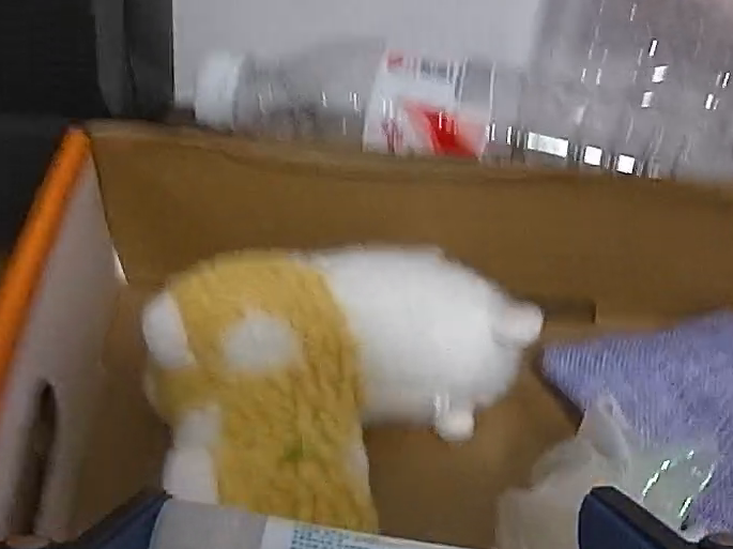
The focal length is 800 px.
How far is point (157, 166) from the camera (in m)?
0.253
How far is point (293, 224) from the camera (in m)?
0.271
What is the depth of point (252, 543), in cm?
13.1
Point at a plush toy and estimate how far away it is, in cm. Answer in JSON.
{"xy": [276, 356], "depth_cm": 21.0}
